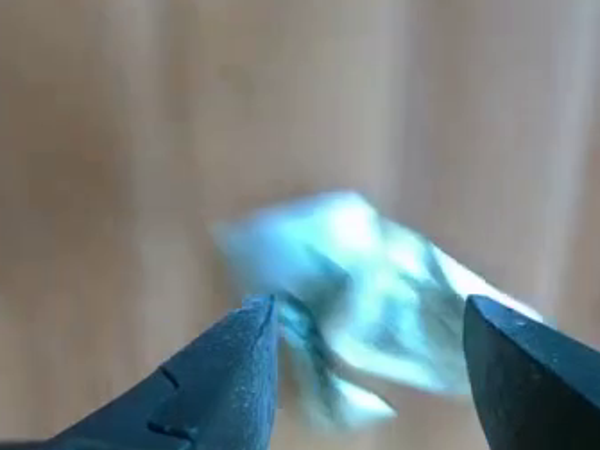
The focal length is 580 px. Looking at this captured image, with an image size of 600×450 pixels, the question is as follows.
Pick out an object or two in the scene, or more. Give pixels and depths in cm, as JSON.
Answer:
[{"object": "sachet", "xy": [366, 314], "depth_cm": 13.7}]

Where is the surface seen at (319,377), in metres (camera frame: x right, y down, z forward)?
(0.005, 0.038, 0.145)

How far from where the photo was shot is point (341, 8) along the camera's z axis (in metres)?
0.115

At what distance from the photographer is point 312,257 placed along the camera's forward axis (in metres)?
0.132

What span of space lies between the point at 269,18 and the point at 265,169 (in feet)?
0.102

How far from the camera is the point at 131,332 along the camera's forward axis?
0.455 ft

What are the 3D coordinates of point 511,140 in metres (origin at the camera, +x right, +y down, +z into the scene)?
(0.048, -0.019, 0.129)

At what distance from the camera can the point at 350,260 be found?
5.22 inches

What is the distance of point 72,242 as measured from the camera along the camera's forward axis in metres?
0.129

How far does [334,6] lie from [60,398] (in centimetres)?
11.1

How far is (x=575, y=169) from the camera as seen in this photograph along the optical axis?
0.437 feet

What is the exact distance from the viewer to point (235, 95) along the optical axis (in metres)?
0.120

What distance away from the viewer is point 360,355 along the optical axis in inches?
5.58

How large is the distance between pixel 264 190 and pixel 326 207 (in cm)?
1.4
